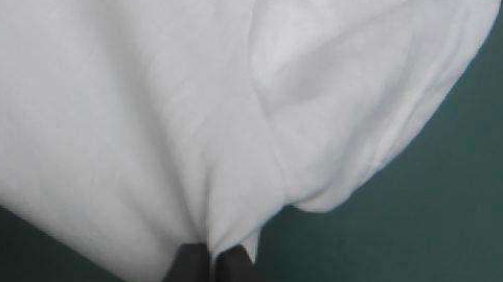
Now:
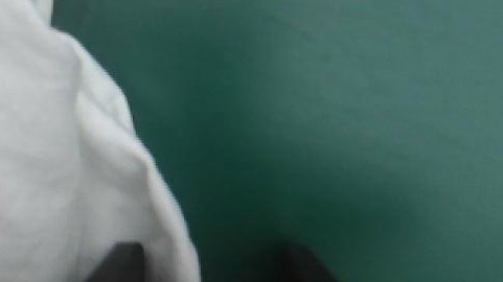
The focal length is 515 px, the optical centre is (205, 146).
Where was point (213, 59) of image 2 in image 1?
[320, 266]
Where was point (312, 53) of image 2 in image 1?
[372, 277]
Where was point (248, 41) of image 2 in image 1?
[340, 262]
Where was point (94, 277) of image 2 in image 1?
on the gripper
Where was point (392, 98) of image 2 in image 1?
out of view
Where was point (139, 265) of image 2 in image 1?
on the gripper
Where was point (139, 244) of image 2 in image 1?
on the gripper
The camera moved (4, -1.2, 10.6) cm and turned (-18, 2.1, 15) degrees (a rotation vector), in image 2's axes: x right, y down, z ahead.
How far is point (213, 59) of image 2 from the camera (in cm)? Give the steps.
Match in image 1: (320, 266)
Lens distortion: small
Corrected for the turn = (320, 266) rotated by (18, -2.1, -15) degrees = (304, 73)
Parallax in x = 304 - 213 = 91 px
Pixels from centre = 304 - 205 = 99 px
Depth = (focal length * move right - pixels from centre * move ahead) / parallax = (515 * 4 - 99 * 10.6) / 91 = (2060 - 1049.4) / 91 = 1010.6 / 91 = 11.1 cm
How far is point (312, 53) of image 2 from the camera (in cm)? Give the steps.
Match in image 1: (372, 277)
Lens distortion: small
Corrected for the turn = (372, 277) rotated by (18, -2.1, -15) degrees = (355, 70)
Parallax in x = 355 - 312 = 43 px
Pixels from centre = 355 - 205 = 150 px
Depth = (focal length * move right - pixels from centre * move ahead) / parallax = (515 * 4 - 150 * 10.6) / 43 = (2060 - 1590) / 43 = 470 / 43 = 10.9 cm
